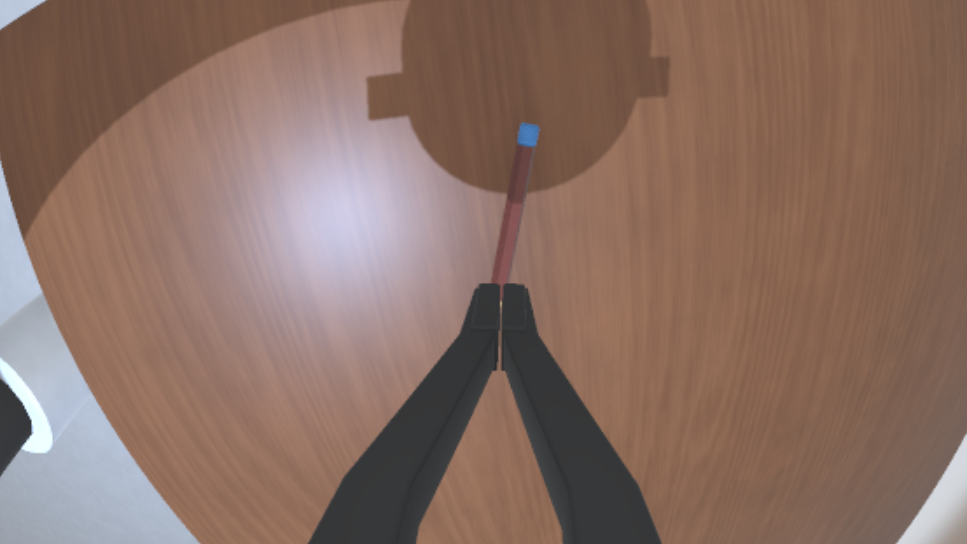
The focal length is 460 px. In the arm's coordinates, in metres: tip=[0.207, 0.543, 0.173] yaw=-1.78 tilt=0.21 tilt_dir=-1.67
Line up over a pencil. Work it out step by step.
Pencil: at (514, 203)
Going straight down, the gripper lands at: (469, 223)
Offset right in the image ≈ 0.019 m
Offset up in the image ≈ 0.010 m
Image right, in the arm's axes = (cos(yaw), sin(yaw)) = (cos(-1.78), sin(-1.78)) = (-0.208, -0.978)
Image up, in the arm's axes = (-sin(yaw), cos(yaw)) = (0.978, -0.208)
Move = offset right · image right + offset up · image up = 0.019 · (-0.208, -0.978) + 0.010 · (0.978, -0.208) = (0.006, -0.021) m
Goal = tip + move = (0.207, 0.543) + (0.006, -0.021) = (0.213, 0.522) m
Length of the move = √(0.006² + (-0.021)²) = 0.022 m
Lined up already (within 0.02 m)? 0.022 ≥ 0.02, so no
